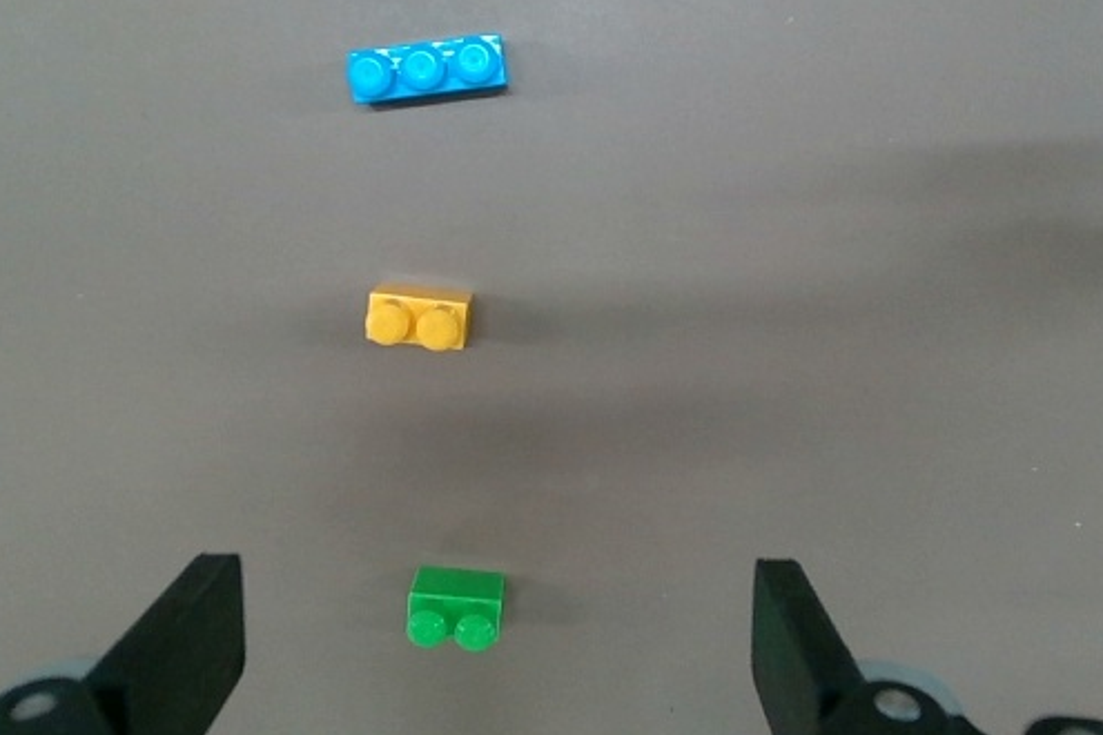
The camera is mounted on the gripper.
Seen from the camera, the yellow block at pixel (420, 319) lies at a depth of 0.540 m.
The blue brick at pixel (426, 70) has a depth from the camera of 0.515 m.
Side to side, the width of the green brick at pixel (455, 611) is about 0.063 m.
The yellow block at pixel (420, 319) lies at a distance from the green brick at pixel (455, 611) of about 0.203 m.
